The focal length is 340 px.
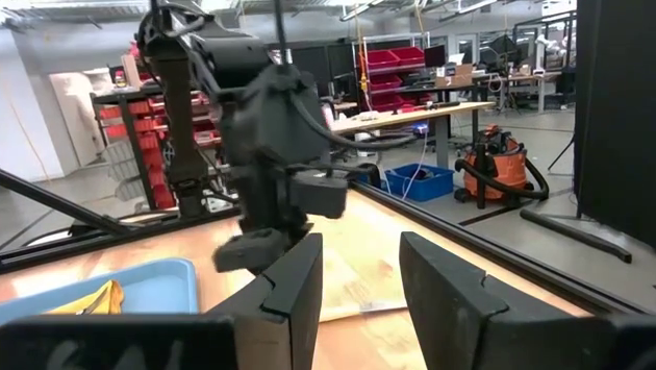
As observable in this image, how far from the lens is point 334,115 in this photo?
2.61 m

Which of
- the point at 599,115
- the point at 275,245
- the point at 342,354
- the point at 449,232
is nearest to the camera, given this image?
the point at 275,245

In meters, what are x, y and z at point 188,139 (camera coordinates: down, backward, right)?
(-0.085, -0.624, -0.258)

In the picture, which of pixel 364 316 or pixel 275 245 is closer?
pixel 275 245

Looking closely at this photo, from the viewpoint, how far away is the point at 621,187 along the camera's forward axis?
5.642ft

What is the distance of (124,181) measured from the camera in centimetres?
233.8

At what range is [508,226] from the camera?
2199 millimetres

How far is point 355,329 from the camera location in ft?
1.17

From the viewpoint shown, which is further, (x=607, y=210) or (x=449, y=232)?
(x=607, y=210)

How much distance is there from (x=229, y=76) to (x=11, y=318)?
1.513 feet

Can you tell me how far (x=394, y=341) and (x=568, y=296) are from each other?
196 mm

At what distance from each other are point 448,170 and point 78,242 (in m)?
2.77

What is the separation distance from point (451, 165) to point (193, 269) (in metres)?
3.25

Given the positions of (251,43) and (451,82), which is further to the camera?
(451,82)

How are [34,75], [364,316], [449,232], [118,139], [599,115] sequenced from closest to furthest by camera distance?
1. [364,316]
2. [449,232]
3. [599,115]
4. [118,139]
5. [34,75]

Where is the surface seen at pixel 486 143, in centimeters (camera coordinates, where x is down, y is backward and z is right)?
(-30.5, -246.5, 116.3)

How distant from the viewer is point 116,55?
4703mm

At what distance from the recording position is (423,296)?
0.09 meters

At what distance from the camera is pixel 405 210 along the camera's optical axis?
636 millimetres

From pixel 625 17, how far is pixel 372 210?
70.69 inches

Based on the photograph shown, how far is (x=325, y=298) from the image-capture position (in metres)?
0.42

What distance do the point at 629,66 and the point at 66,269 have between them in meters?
2.25

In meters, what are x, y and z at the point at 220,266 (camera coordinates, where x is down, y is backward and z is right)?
(0.067, -0.278, -0.089)
